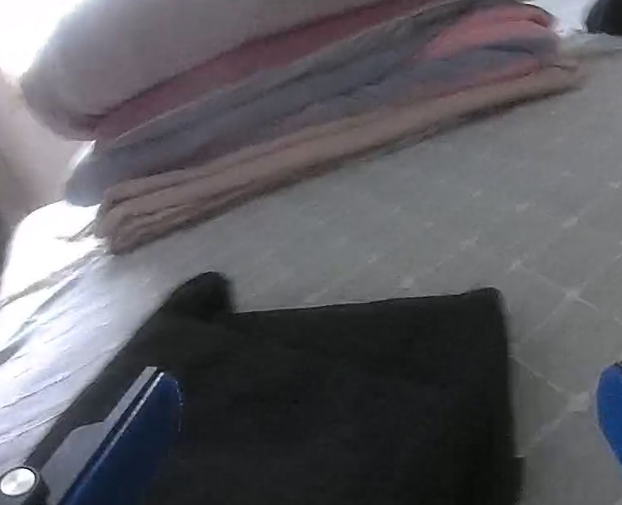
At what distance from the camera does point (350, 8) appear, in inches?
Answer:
30.5 in
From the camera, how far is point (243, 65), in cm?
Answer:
81.5 cm
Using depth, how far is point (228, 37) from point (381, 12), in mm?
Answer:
256 mm
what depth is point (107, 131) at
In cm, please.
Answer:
85.3 cm
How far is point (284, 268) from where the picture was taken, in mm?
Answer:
641 mm
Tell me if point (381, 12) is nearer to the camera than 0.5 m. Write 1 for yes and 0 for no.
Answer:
0
